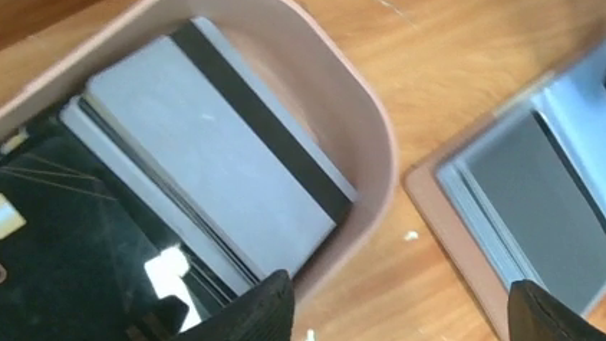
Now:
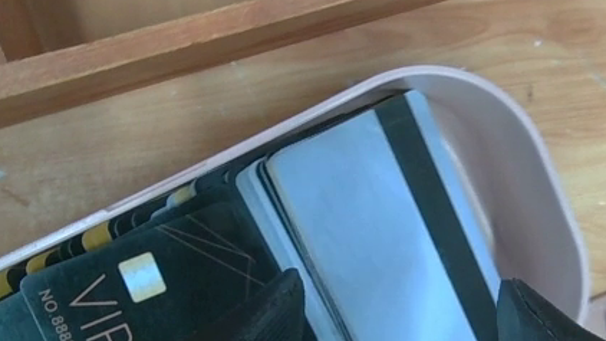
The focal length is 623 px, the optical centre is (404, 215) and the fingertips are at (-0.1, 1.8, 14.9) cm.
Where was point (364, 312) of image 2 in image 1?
[220, 207]
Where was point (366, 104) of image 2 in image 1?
[158, 30]
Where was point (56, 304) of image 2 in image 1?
out of view
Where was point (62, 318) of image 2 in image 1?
out of view
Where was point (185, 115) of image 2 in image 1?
out of view
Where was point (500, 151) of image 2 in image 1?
[296, 57]
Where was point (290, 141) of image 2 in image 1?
[96, 70]
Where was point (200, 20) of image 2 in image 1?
out of view
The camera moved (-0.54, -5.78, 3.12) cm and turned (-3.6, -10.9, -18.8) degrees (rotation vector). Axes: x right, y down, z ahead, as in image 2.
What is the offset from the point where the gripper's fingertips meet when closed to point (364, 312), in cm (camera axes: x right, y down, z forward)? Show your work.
In image 1: (220, 207)
Lens distortion: small
With the camera's turn undone = (220, 207) rotated by (3.6, 10.9, 18.8) degrees = (359, 131)
Disparity in y = 131 - 312 = -181 px
Pixels from centre = 131 - 215 = -84 px
Depth = (focal length * move down - pixels from centre * move ahead) / disparity = (623 * (-5.78) - (-84) * 3.12) / (-181) = (-3600.94 - (-262.08)) / (-181) = -3338.86 / (-181) = 18.4 cm
Right of the camera = (x - centre x) * depth / focal length = (364 - 404) * 18.4 / 623 = -1.2 cm
Down from the camera = (y - centre y) * depth / focal length = (312 - 215) * 18.4 / 623 = 2.9 cm
Offset = (right, down, depth) - fingertips = (-1.2, 2.9, 18.4) - (-0.1, 1.8, 14.9) = (-1.1, 1.1, 3.5) cm
Between the fingers? no
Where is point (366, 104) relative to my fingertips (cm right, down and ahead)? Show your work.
In image 1: (158, 30)
Lens distortion: small
With the camera's turn undone = (158, 30) rotated by (3.6, 10.9, 18.8) degrees = (357, -53)
Disparity in y = -53 - 104 = -157 px
Pixels from centre = -53 - 215 = -268 px
Depth = (focal length * move down - pixels from centre * move ahead) / disparity = (623 * (-5.78) - (-268) * 3.12) / (-157) = (-3600.94 - (-836.16)) / (-157) = -2764.78 / (-157) = 17.6 cm
Right of the camera = (x - centre x) * depth / focal length = (366 - 404) * 17.6 / 623 = -1.1 cm
Down from the camera = (y - centre y) * depth / focal length = (104 - 215) * 17.6 / 623 = -3.1 cm
Offset = (right, down, depth) - fingertips = (-1.1, -3.1, 17.6) - (-0.1, 1.8, 14.9) = (-1.0, -4.9, 2.7) cm
Between the fingers? no
